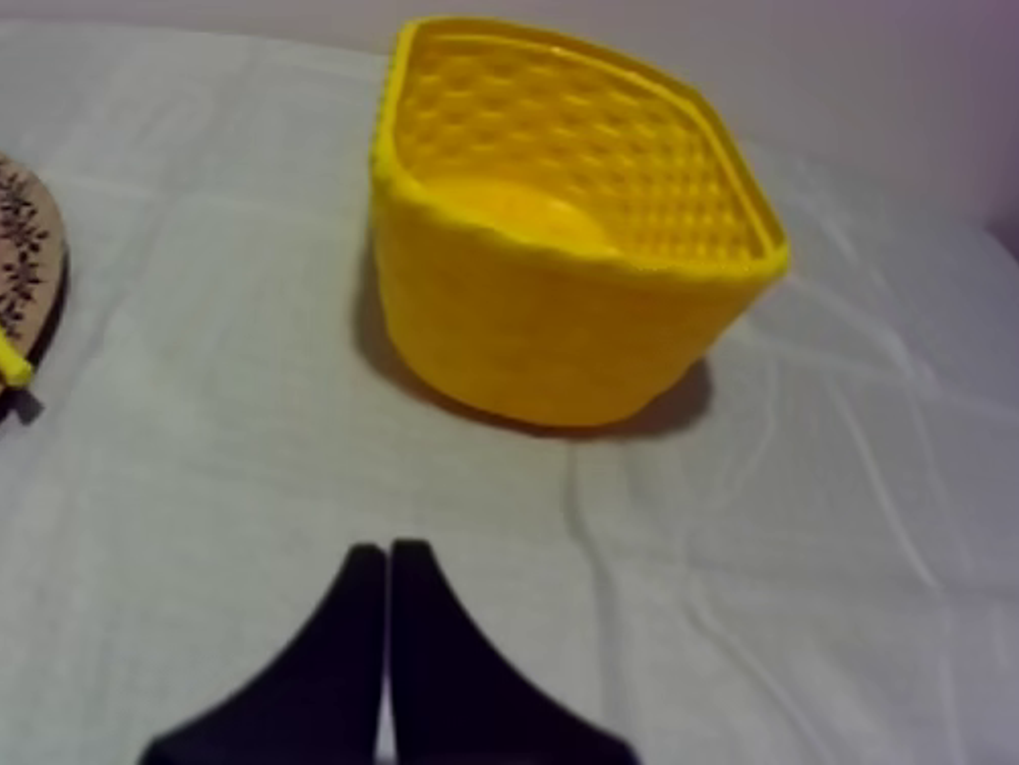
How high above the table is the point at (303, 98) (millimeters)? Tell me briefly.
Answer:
It's 0 millimeters up.
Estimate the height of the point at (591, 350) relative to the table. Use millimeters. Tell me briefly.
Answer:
It's 57 millimeters up.
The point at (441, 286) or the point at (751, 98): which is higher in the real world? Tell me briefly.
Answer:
It's the point at (441, 286).
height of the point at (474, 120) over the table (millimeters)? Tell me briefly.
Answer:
Its height is 46 millimeters.
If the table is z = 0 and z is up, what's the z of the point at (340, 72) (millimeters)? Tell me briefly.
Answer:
It's 0 millimeters up.
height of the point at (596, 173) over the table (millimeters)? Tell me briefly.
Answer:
Its height is 31 millimeters.
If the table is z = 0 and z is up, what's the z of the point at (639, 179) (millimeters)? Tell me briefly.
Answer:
Its height is 43 millimeters.
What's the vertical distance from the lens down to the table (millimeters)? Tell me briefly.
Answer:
The camera is at 257 millimeters.
